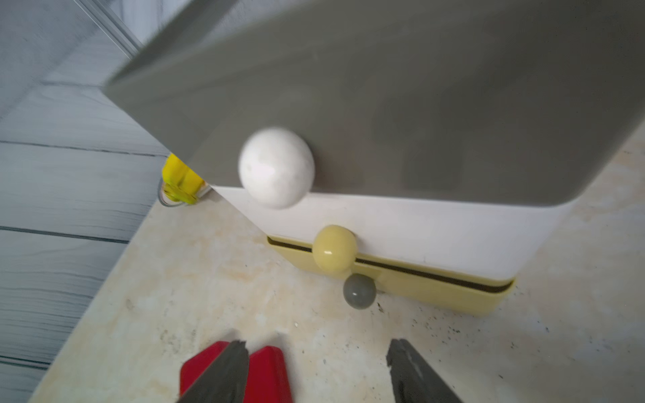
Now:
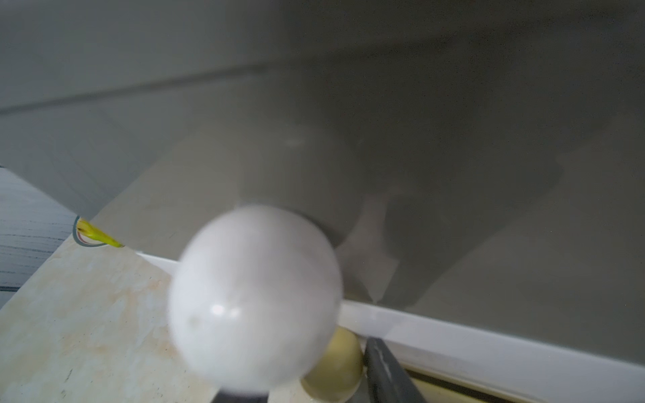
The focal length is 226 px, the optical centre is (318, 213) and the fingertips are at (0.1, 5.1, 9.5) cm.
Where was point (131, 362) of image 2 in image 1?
[210, 284]
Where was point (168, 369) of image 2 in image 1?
[235, 287]
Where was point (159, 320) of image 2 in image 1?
[224, 256]
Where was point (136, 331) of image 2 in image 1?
[211, 264]
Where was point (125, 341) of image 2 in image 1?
[204, 270]
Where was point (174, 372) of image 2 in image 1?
[239, 289]
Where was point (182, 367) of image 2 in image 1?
[243, 286]
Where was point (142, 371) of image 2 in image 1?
[218, 288]
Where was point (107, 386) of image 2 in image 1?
[197, 298]
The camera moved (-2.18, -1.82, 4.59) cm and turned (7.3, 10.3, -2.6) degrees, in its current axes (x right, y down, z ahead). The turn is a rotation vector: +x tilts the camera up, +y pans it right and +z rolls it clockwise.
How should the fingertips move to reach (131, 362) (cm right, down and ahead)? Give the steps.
Same point in image 1: (210, 284)
Lens distortion: small
Corrected for the turn = (210, 284) rotated by (-7.3, -10.3, 2.6) degrees = (142, 321)
Shift in y = 321 - 362 = -41 px
Pixels from centre = 321 - 213 = 108 px
Depth = (focal length * move down - pixels from centre * move ahead) / shift = (226 * (-1.82) - 108 * 4.59) / (-41) = (-411.32 - 495.72) / (-41) = -907.04 / (-41) = 22.1 cm
Right of the camera ≈ -18.5 cm
Down from the camera ≈ 13.6 cm
Offset = (right, down, depth) - fingertips = (-18.5, 13.6, 22.1) - (0.1, 5.1, 9.5) = (-18.6, 8.5, 12.6) cm
Would closing now pinch that exact spot? no
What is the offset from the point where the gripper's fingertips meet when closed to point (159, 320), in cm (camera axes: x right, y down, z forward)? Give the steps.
Same point in image 1: (224, 256)
Lens distortion: small, but non-square pixels can throw off triangulation
Estimated depth ≈ 24.8 cm
Right of the camera ≈ -17.6 cm
Down from the camera ≈ 10.9 cm
Offset = (right, down, depth) - fingertips = (-17.6, 10.9, 24.8) - (0.1, 5.1, 9.5) = (-17.7, 5.8, 15.3) cm
Would closing now pinch that exact spot? no
